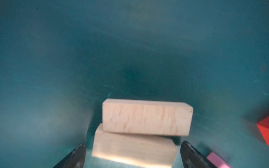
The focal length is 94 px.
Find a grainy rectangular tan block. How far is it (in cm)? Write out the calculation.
Location: (127, 151)
Edges: (94, 139), (175, 157)
Apparent size = sqrt((175 - 94)^2 + (157 - 139)^2) = 83 px
True size ≈ 7.3 cm
Depth = focal length * true size / apparent size = 94 * 7.3 / 83 = 8.3 cm
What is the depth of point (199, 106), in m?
0.092
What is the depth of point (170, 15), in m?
0.079
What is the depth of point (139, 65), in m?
0.086
